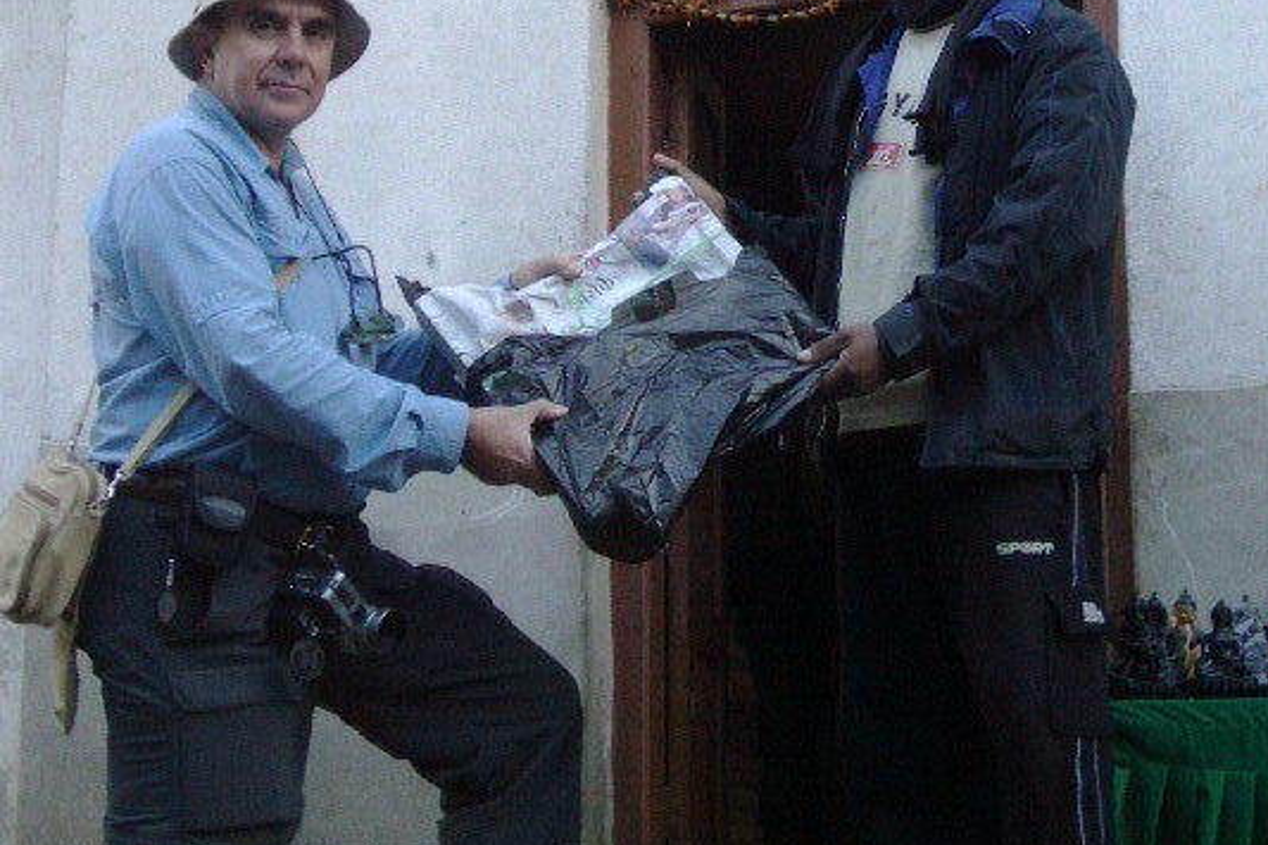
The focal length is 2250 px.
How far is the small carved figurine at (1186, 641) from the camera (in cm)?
417.6
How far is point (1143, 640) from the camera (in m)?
4.16
